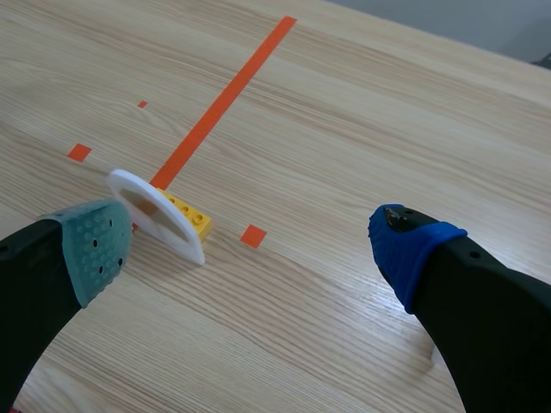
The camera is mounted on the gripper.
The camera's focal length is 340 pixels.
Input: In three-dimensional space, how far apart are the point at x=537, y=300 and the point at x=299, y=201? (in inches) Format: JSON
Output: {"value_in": 11.3}
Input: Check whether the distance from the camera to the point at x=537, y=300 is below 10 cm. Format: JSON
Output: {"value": true}
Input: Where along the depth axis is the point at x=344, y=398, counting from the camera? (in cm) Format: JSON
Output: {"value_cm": 26.6}
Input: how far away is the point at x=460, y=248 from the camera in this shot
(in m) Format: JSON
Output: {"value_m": 0.084}
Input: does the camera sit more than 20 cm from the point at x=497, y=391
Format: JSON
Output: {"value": false}
